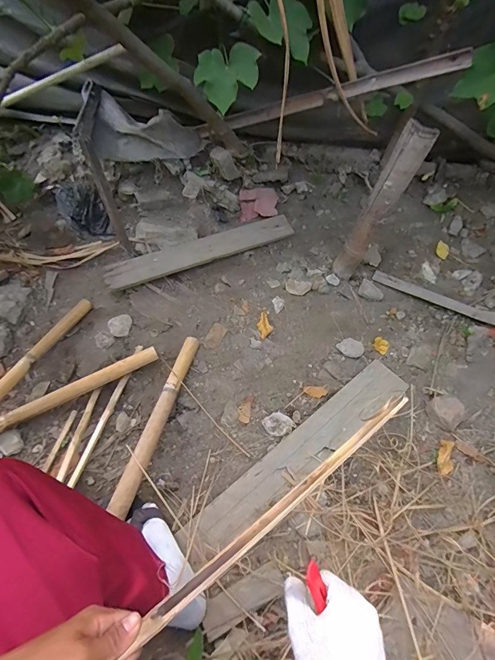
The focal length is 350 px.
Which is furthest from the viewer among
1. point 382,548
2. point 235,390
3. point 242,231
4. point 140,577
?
point 242,231

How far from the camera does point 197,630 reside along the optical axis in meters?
0.592

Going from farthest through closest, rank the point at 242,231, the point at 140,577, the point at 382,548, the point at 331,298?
the point at 242,231 > the point at 331,298 > the point at 382,548 > the point at 140,577

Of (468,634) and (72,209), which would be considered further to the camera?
(72,209)

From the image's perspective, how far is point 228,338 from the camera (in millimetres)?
947

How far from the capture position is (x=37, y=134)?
123.0 cm

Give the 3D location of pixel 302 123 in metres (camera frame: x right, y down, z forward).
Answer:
(0.171, -0.642, 1.077)

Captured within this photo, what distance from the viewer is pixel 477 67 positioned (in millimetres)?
782

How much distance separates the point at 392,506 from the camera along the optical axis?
0.724 m

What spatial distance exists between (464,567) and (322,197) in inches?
41.84

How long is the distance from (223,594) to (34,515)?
0.407 metres

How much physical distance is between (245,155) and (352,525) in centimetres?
109.9

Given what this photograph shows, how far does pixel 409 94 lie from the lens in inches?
36.31

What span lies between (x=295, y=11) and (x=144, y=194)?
0.651 meters

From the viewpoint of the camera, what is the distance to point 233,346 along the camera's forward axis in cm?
94.1

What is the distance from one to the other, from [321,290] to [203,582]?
0.820m

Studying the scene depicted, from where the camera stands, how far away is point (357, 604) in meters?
0.348

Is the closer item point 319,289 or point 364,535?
point 364,535

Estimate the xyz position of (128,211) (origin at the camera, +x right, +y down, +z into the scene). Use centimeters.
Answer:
(-39.3, -39.3, 114.1)

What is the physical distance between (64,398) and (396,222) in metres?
1.118

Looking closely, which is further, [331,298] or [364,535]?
[331,298]

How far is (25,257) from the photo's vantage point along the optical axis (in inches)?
41.73

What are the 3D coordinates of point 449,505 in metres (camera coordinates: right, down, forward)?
(0.427, 0.371, 0.729)
